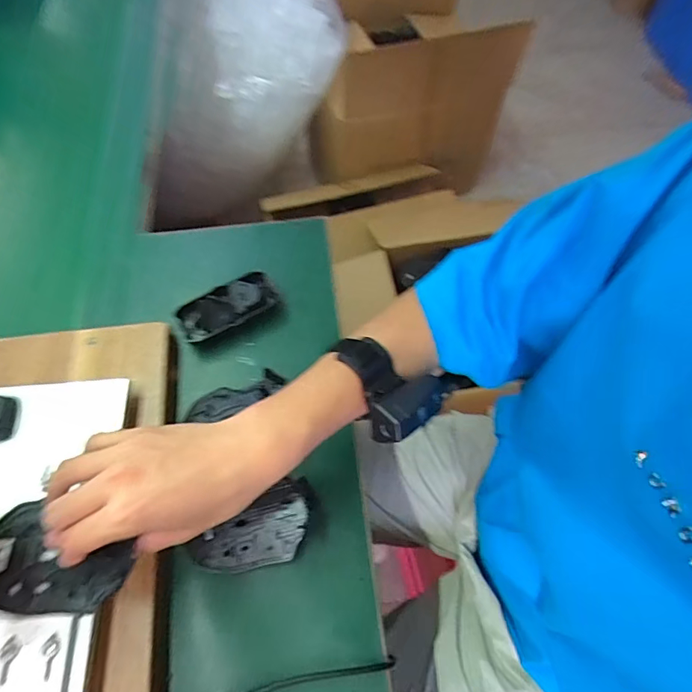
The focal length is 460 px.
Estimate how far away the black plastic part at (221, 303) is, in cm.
51.1
